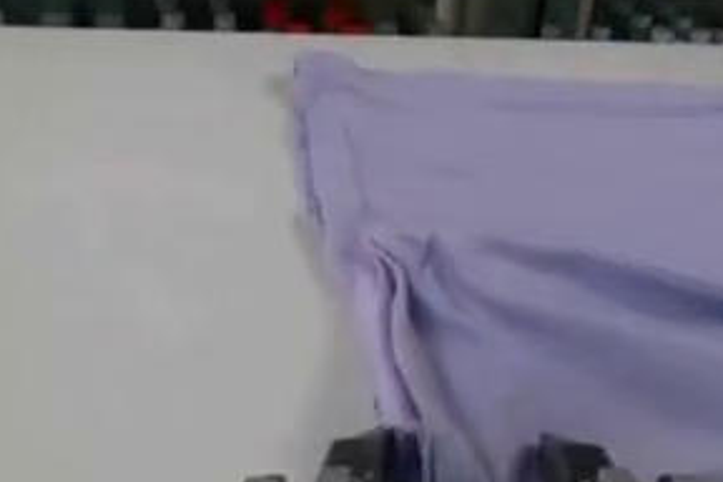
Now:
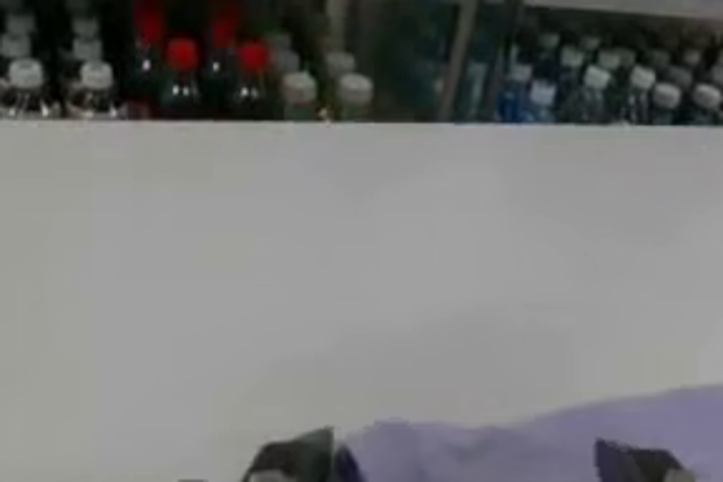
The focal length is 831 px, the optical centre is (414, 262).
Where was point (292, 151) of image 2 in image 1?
[332, 53]
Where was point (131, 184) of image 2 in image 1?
[211, 67]
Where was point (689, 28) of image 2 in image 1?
out of view
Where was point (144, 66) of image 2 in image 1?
hidden
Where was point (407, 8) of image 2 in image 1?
out of view
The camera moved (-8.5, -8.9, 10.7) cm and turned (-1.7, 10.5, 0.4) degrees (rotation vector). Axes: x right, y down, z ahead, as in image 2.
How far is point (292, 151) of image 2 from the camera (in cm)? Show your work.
Same point in image 1: (332, 53)
Lens distortion: small
With the camera's turn undone = (332, 53) rotated by (1.7, -10.5, -0.4) degrees = (171, 20)
Shift in y = 20 - 151 = -131 px
Pixels from centre = 20 - 262 = -242 px
Depth = (focal length * move down - pixels from centre * move ahead) / shift = (831 * (-8.9) - (-242) * 10.7) / (-131) = (-7395.9 - (-2589.4)) / (-131) = -4806.5 / (-131) = 36.7 cm
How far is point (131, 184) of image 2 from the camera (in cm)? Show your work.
Same point in image 1: (211, 67)
Lens distortion: small
With the camera's turn undone = (211, 67) rotated by (1.7, -10.5, -0.4) degrees = (36, 29)
Shift in y = 29 - 184 = -155 px
Pixels from centre = 29 - 262 = -233 px
Depth = (focal length * move down - pixels from centre * move ahead) / shift = (831 * (-8.9) - (-233) * 10.7) / (-155) = (-7395.9 - (-2493.1)) / (-155) = -4902.8 / (-155) = 31.6 cm
